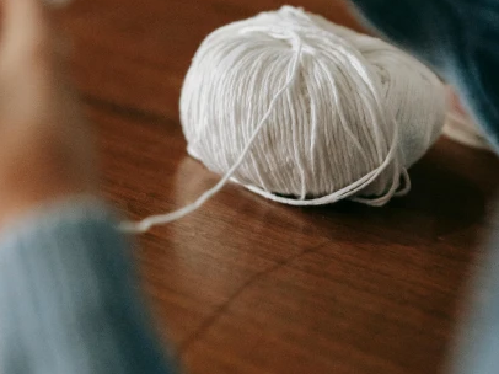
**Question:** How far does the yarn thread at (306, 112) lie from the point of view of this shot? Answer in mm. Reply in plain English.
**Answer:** The yarn thread at (306, 112) lies at roughly 664 mm from the camera.

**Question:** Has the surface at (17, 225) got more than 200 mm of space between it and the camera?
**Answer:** yes

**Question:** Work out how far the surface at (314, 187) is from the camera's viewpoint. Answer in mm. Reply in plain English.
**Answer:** Measured from the camera, the surface at (314, 187) is 673 mm away.

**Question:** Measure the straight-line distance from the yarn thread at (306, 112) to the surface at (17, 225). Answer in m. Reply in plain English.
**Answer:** The straight-line distance between the yarn thread at (306, 112) and the surface at (17, 225) is 0.26 m.

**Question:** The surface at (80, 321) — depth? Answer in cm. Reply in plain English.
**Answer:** The surface at (80, 321) appears at a camera distance of 42 cm.

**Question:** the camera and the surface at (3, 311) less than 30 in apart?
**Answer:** yes

